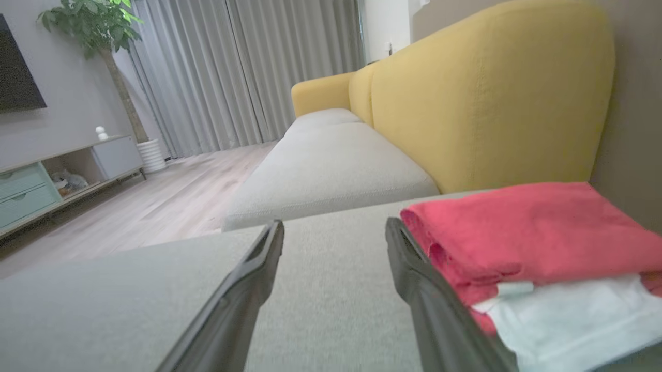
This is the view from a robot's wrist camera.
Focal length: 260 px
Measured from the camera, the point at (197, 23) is 304.7cm away.
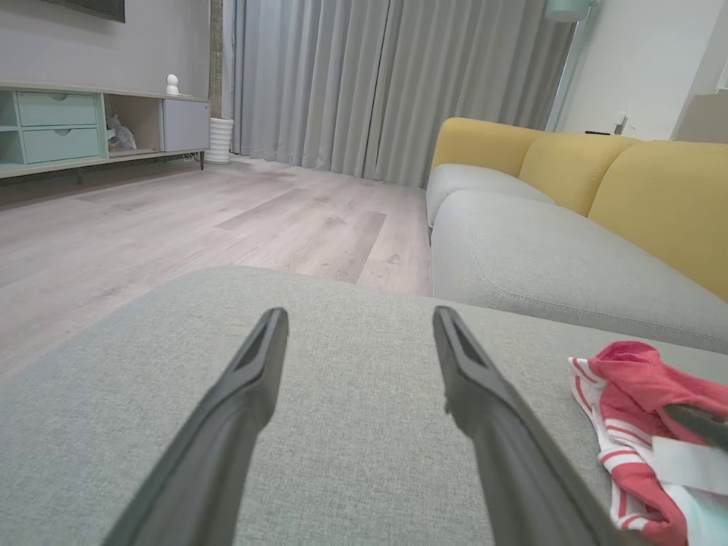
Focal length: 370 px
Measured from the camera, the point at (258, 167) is 333.9cm away.
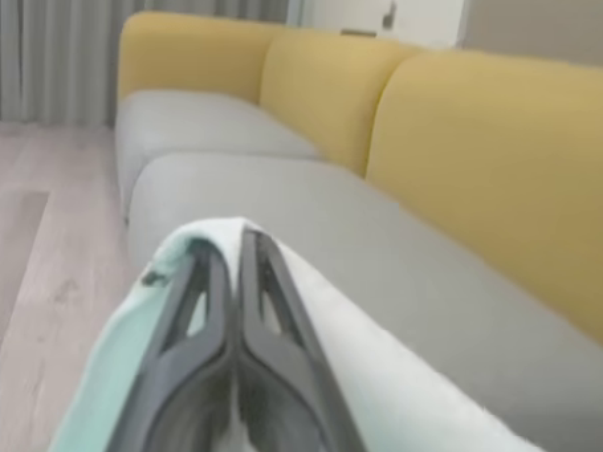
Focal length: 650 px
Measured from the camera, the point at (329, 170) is 158.9cm away.
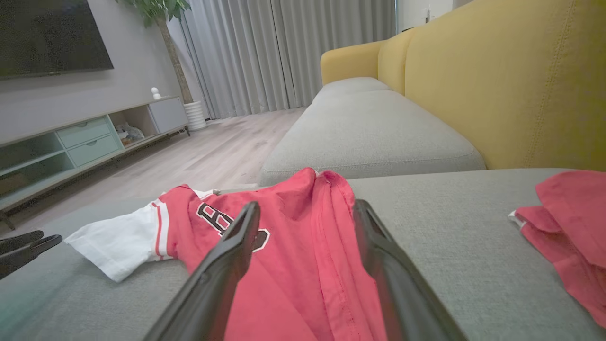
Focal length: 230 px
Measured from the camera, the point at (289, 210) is 28.7cm away.
